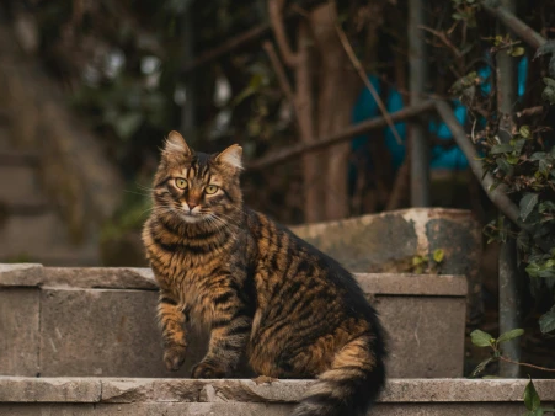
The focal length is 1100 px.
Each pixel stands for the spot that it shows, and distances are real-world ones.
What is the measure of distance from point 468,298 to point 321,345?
742 mm

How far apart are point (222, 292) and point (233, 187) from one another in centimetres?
40

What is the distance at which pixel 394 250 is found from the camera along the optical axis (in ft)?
12.6

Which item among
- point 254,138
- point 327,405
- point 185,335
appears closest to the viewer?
point 327,405

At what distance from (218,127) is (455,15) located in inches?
104

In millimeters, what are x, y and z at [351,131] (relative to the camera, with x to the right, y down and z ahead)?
(296, -309, 4392)

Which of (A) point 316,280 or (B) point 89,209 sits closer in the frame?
(A) point 316,280

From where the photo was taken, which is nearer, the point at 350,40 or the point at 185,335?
the point at 185,335

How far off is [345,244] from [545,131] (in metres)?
1.03

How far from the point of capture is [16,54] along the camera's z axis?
23.4ft

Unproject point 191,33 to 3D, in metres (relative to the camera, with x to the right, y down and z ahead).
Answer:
(-0.47, -0.95, 6.05)

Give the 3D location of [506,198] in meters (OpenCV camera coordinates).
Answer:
(0.70, -0.03, 3.32)

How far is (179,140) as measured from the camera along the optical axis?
3.55 m

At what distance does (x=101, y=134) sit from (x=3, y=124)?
1.95 feet

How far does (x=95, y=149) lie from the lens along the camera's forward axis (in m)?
6.36

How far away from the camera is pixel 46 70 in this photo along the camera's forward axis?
23.7 ft

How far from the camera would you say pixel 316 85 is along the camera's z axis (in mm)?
5314

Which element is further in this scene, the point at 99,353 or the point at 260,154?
the point at 260,154

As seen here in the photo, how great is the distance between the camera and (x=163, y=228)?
3.47 meters

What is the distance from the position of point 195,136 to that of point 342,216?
1.34 meters

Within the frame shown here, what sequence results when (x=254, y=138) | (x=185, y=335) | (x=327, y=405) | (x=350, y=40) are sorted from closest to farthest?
(x=327, y=405) → (x=185, y=335) → (x=350, y=40) → (x=254, y=138)

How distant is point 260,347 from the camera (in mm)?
3328

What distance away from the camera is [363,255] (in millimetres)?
4025
